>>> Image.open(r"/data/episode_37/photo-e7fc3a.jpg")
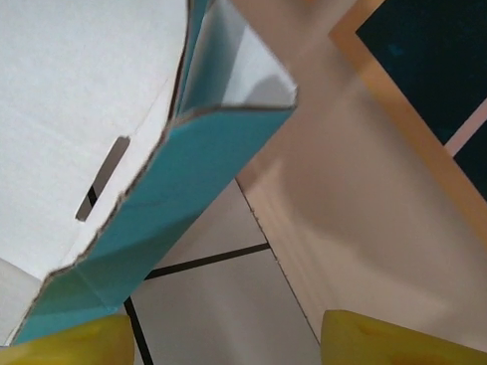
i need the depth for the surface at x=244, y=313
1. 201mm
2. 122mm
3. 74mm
1. 201mm
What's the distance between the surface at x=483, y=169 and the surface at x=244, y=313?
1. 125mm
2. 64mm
1. 125mm
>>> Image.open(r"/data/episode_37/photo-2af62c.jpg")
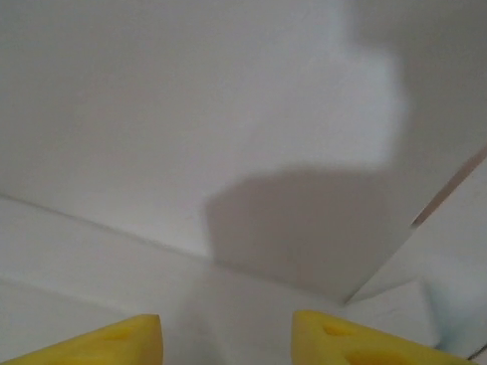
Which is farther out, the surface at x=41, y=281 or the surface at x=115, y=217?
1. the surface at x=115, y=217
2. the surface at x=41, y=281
1. the surface at x=115, y=217
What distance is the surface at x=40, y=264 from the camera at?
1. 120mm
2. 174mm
1. 120mm
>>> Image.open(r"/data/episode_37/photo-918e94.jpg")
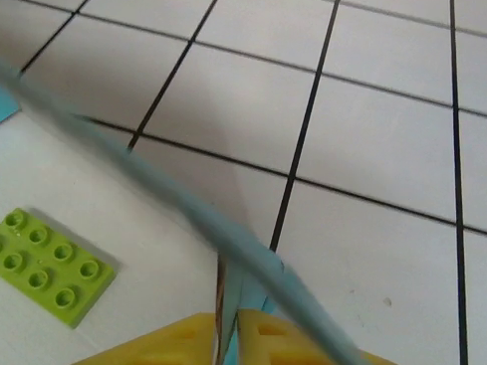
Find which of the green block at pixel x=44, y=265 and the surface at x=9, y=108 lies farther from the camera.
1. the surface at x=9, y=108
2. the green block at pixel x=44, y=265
1. the surface at x=9, y=108
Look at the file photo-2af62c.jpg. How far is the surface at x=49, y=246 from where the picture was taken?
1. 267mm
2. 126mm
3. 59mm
2. 126mm
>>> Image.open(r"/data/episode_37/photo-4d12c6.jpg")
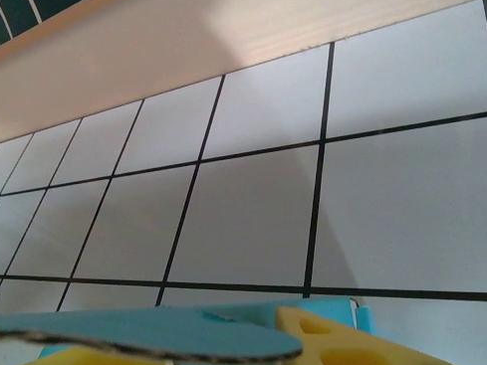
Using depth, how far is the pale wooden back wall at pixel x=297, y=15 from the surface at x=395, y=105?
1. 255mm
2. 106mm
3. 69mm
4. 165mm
2. 106mm
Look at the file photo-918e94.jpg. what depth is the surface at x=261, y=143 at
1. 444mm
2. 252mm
2. 252mm
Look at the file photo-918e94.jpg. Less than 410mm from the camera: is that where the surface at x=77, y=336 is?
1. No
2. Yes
2. Yes
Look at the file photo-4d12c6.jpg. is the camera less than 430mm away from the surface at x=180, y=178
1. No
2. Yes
2. Yes
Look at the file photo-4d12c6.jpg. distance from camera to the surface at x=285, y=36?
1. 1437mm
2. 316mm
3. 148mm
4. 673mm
2. 316mm
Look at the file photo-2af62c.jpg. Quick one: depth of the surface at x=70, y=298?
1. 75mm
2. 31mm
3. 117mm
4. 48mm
3. 117mm
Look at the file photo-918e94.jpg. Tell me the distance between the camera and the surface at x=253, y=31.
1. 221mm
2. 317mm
2. 317mm
